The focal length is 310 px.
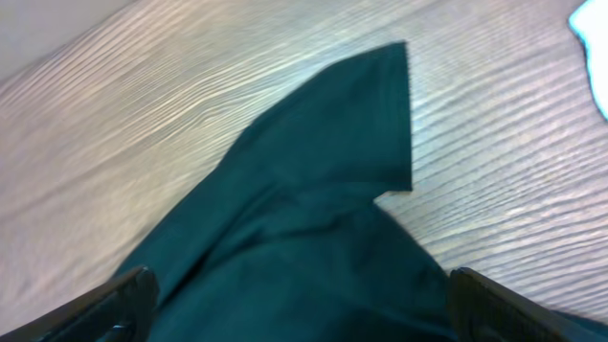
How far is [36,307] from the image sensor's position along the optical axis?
1.252ft

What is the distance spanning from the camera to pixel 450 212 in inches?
11.35

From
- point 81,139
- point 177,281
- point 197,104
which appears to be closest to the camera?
point 177,281

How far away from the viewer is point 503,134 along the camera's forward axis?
282 mm

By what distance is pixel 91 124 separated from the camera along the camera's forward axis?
0.38 m

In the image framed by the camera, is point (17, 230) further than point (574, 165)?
Yes

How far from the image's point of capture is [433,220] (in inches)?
11.47

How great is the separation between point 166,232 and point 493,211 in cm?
32.4

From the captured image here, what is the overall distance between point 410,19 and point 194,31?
0.768ft

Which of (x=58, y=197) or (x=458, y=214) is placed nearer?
(x=458, y=214)

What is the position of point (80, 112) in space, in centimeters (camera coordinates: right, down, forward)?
(-27.7, -7.2, 37.9)

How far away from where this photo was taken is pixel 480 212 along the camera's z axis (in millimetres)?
283

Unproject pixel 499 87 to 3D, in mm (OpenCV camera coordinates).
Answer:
(179, -77, 284)

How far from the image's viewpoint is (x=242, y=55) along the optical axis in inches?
13.29

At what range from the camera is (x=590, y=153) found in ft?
0.88

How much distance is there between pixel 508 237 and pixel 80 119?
19.16 inches

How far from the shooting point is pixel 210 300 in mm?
314

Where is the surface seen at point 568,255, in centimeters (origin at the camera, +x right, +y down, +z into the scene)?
(22.8, 7.3, 26.7)

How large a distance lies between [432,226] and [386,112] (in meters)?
0.12

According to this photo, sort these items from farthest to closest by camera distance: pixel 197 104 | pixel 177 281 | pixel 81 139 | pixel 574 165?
pixel 81 139
pixel 197 104
pixel 177 281
pixel 574 165

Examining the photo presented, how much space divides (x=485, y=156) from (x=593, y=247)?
0.371 feet

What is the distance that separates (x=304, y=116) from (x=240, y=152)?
3.04 inches

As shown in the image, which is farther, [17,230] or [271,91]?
[17,230]
